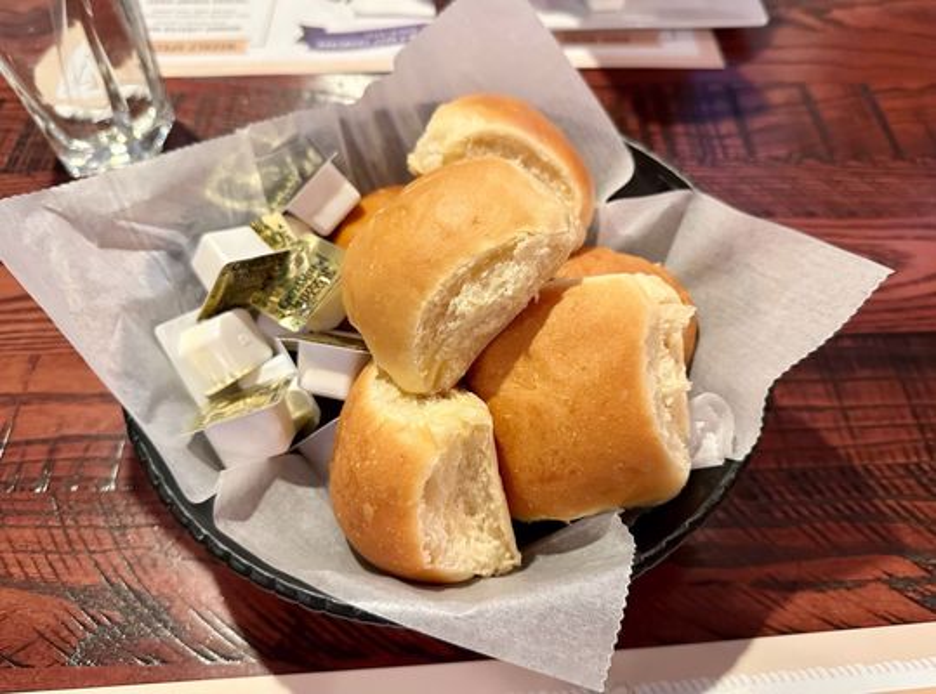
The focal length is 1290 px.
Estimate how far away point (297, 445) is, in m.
0.46
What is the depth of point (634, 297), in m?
0.42
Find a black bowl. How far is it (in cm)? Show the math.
Location: (643, 523)
Edge pixels: (210, 549), (742, 465)
Span in pixels = √((742 − 210)² + (549 − 465)²) = 539 px
Actual span ≈ 17.9 cm
Distance = focal length × actual span ÷ span in pixels = 1290 × 17.9 ÷ 539 = 42.8 cm
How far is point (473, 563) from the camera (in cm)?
42.1
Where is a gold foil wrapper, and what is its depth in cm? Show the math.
Location: (238, 405)
Edge pixels: (190, 425), (289, 386)
Span in pixels = √((289 − 190)² + (425 − 386)²) = 106 px
Actual span ≈ 3.7 cm
Distance = focal length × actual span ÷ span in pixels = 1290 × 3.7 ÷ 106 = 45.0 cm
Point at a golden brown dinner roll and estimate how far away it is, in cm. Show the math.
Location: (589, 398)
Edge pixels: (561, 519), (617, 274)
Span in pixels = √((617 − 561)² + (519 − 274)²) = 251 px
Actual span ≈ 8.2 cm
Distance = focal length × actual span ÷ span in pixels = 1290 × 8.2 ÷ 251 = 42.1 cm
